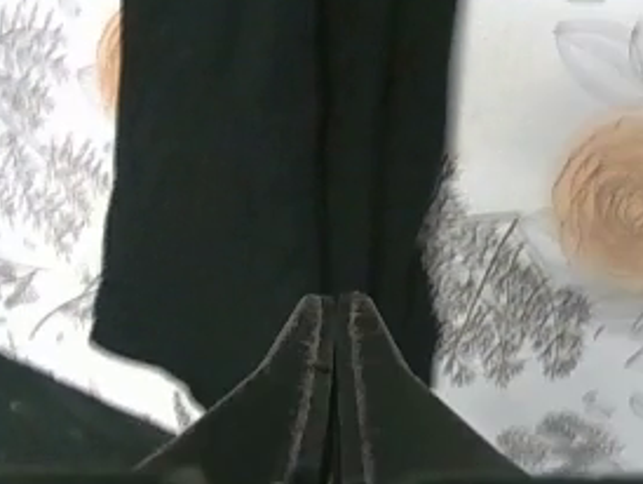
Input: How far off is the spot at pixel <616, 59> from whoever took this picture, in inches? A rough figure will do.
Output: 8 inches
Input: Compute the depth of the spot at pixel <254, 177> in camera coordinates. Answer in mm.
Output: 253 millimeters
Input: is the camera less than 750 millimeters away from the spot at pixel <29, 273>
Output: yep
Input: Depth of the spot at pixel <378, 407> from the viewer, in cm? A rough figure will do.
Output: 10 centimeters
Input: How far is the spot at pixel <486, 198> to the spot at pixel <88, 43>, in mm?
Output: 137 millimeters
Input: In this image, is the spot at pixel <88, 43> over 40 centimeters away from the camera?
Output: nope
